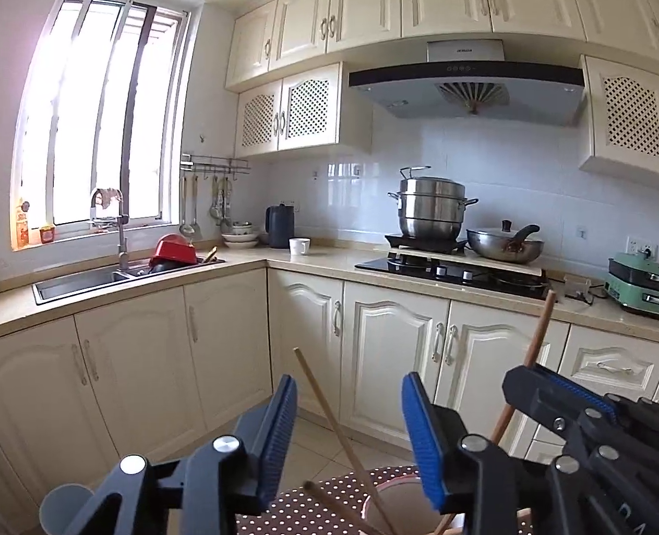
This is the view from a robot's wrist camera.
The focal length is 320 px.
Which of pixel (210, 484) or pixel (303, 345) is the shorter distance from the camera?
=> Pixel (210, 484) is nearer.
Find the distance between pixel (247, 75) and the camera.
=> Its depth is about 1.563 m.
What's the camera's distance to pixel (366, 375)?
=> Roughly 1.120 m from the viewpoint.
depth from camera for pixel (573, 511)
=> The camera is 0.040 m from pixel (573, 511).
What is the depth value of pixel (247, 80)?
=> It's roughly 1.579 m from the lens.
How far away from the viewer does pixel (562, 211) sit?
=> Roughly 1.127 m.
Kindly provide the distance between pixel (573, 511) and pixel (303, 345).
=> My estimate is 1.263 m.
